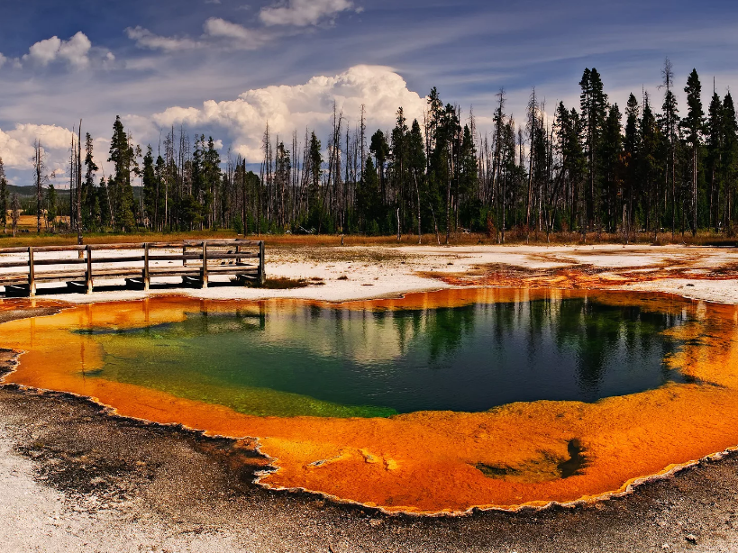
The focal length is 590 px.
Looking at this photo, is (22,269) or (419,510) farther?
(22,269)

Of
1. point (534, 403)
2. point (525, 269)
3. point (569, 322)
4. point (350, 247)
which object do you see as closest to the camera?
point (534, 403)

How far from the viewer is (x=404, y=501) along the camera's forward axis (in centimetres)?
572

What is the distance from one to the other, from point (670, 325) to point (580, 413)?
845cm

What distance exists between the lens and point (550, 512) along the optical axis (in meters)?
5.42

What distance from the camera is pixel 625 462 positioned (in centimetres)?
669

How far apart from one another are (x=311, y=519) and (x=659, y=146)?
214 feet

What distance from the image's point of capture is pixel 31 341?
13225 mm

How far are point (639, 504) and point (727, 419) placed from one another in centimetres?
352

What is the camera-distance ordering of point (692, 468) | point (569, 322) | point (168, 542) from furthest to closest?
point (569, 322), point (692, 468), point (168, 542)

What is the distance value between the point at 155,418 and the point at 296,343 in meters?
5.59

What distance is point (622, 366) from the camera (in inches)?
455

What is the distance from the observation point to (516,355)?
498 inches

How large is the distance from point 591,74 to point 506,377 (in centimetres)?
6369

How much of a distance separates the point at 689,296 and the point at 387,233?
53840mm

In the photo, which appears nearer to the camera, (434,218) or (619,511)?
(619,511)

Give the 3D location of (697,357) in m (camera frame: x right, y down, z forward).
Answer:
(6.78, 1.66, 11.80)

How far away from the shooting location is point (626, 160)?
62470 millimetres

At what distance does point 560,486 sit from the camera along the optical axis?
604cm

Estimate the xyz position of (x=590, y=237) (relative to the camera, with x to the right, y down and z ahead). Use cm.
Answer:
(2208, -390, 5747)

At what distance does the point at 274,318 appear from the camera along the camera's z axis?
56.2 feet

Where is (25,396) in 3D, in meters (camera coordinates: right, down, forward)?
(-5.19, 1.82, 9.11)

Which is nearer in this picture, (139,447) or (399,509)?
(399,509)
